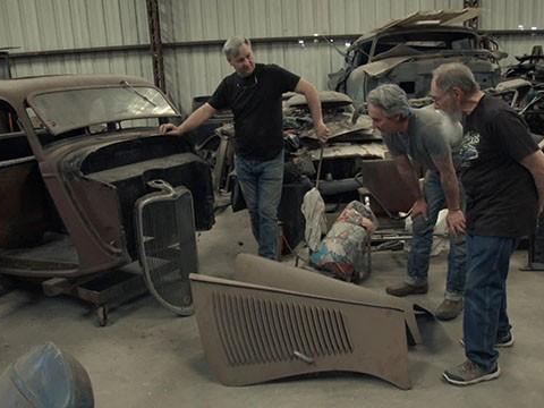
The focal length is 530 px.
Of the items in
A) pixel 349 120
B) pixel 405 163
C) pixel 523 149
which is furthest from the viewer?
pixel 349 120

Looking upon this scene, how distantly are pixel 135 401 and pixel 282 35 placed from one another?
32.7 feet

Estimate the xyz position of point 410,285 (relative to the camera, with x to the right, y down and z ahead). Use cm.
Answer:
(103, 60, 403)

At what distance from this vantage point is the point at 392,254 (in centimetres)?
503

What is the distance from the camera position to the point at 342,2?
38.1ft

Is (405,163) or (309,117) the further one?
(309,117)

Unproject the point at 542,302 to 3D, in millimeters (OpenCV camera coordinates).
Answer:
(1898, 690, 3860)

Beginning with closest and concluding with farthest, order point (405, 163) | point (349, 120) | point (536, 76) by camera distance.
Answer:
point (405, 163)
point (349, 120)
point (536, 76)

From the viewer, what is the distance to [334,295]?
3020 mm

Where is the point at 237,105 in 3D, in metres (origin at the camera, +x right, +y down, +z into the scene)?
(-0.27, -0.75, 4.08)

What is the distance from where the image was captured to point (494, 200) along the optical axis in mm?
2573

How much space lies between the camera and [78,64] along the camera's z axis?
434 inches

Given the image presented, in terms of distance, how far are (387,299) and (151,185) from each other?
1.83 metres

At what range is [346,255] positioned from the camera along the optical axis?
165 inches

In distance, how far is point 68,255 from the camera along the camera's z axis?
4.08m

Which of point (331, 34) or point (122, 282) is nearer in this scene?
point (122, 282)

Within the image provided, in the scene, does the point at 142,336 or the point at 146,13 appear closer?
the point at 142,336

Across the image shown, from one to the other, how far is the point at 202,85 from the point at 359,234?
8.19 metres

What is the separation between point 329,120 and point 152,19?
626cm

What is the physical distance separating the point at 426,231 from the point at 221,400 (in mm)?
1874

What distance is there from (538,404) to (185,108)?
33.4 feet

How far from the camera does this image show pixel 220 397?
2.81 m

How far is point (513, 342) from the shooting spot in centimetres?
326
